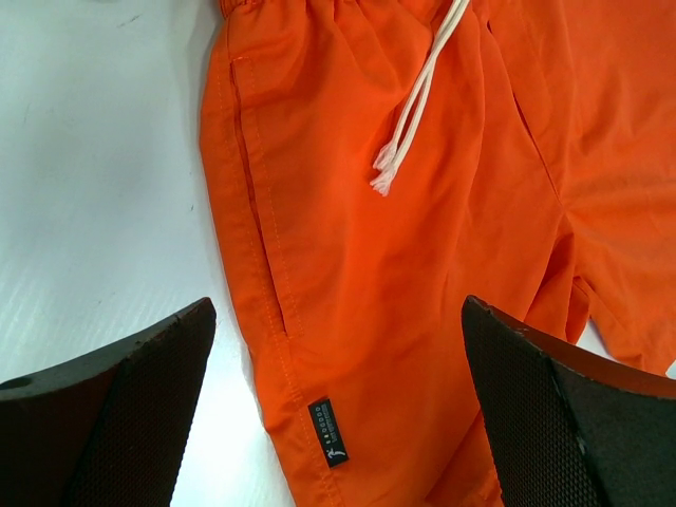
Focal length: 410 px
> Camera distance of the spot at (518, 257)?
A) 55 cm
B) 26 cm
B
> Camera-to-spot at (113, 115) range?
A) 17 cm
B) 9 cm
A
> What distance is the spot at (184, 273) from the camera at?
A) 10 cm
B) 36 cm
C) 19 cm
C
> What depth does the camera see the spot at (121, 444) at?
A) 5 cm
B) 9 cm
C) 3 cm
B
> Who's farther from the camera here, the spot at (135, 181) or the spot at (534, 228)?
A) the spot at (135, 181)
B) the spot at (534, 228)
B
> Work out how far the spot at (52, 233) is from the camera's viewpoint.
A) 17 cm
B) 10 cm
A
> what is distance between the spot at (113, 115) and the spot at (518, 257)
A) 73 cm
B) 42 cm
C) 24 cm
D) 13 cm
C
